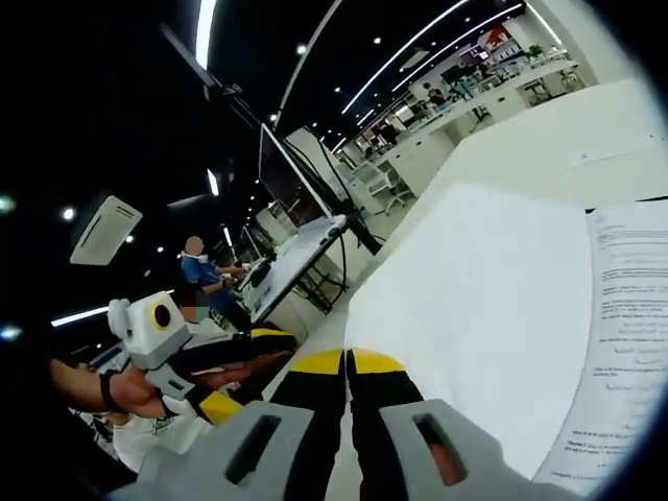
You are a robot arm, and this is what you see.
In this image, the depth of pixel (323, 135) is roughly 473.2 centimetres.
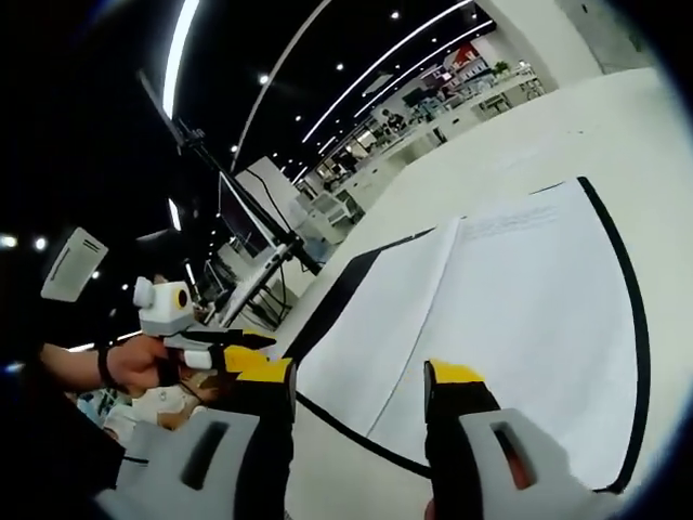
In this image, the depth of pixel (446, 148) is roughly 77.4 centimetres.
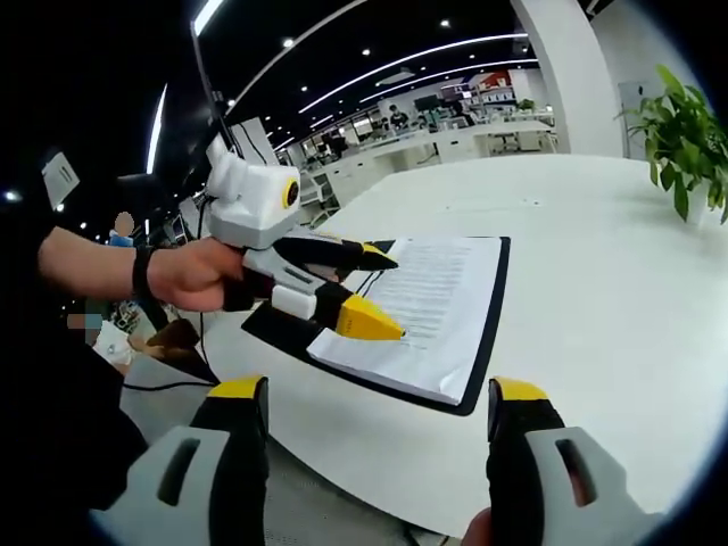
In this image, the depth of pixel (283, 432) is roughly 23.3 centimetres.
